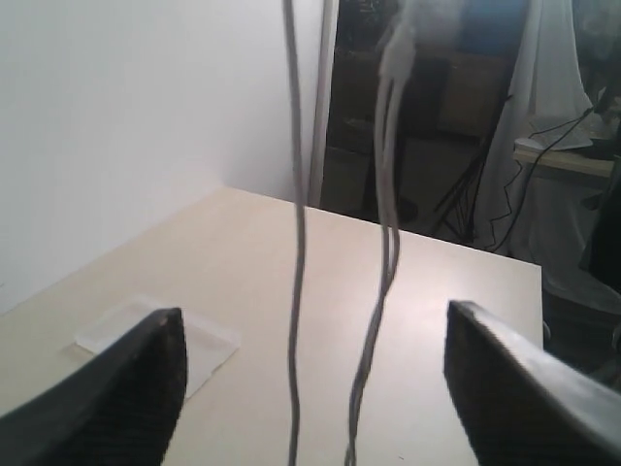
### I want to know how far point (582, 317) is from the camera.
202.6 centimeters

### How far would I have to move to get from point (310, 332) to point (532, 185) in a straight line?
176.7 centimeters

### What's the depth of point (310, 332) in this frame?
67.5 centimeters

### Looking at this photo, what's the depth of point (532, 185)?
211.7 centimeters

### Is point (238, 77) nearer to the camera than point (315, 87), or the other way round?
point (238, 77)

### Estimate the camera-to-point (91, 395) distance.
7.8 centimeters

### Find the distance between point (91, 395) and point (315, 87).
148.2 centimeters

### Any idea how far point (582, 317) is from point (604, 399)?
228.2 centimeters

